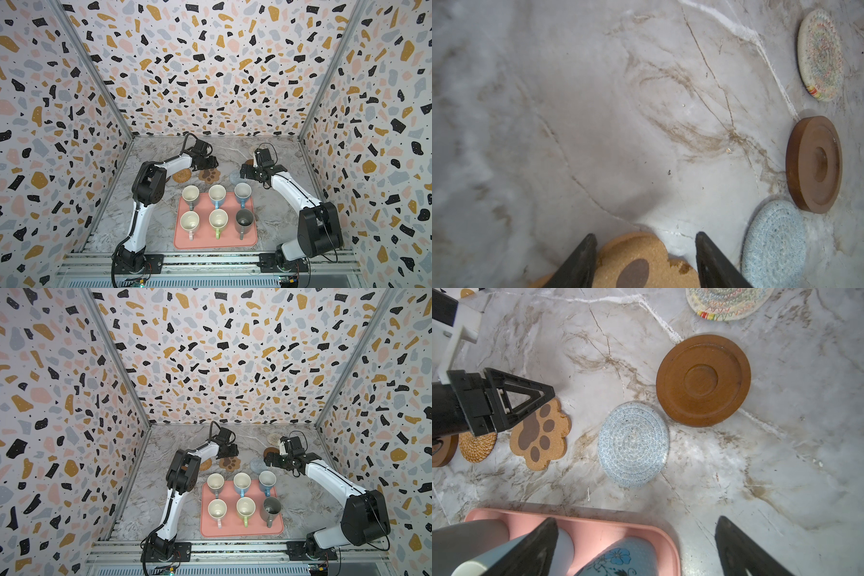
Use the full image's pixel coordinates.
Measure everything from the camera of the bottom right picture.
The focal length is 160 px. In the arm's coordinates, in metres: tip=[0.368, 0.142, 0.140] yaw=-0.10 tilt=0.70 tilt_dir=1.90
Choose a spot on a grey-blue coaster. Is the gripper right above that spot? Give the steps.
Grey-blue coaster: at (633, 444)
Going straight down, the gripper lands at: (666, 490)
Error right in the picture ≈ -0.042 m
Error up in the picture ≈ 0.056 m
Picture right, in the arm's axes = (cos(yaw), sin(yaw)) = (cos(-0.10), sin(-0.10)) = (0.995, -0.100)
Picture up, in the arm's axes = (-sin(yaw), cos(yaw)) = (0.100, 0.995)
Move = error right × picture right + error up × picture up = -0.042 × (0.995, -0.100) + 0.056 × (0.100, 0.995) = (-0.036, 0.060) m
Target = tip + move = (0.368, 0.142) + (-0.036, 0.060) = (0.332, 0.202) m
Length of the move = √((-0.036)² + 0.060²) = 0.070 m
Lined up (within 0.02 m)? 0.070 ≥ 0.02, so no
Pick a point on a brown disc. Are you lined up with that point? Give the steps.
Brown disc: at (703, 379)
Going straight down, the gripper lands at: (666, 490)
Error right in the picture ≈ 0.052 m
Error up in the picture ≈ 0.128 m
Picture right, in the arm's axes = (cos(yaw), sin(yaw)) = (cos(-0.10), sin(-0.10)) = (0.995, -0.100)
Picture up, in the arm's axes = (-sin(yaw), cos(yaw)) = (0.100, 0.995)
Move = error right × picture right + error up × picture up = 0.052 × (0.995, -0.100) + 0.128 × (0.100, 0.995) = (0.065, 0.122) m
Target = tip + move = (0.368, 0.142) + (0.065, 0.122) = (0.433, 0.264) m
Length of the move = √(0.065² + 0.122²) = 0.138 m
Lined up (within 0.02 m)? 0.138 ≥ 0.02, so no
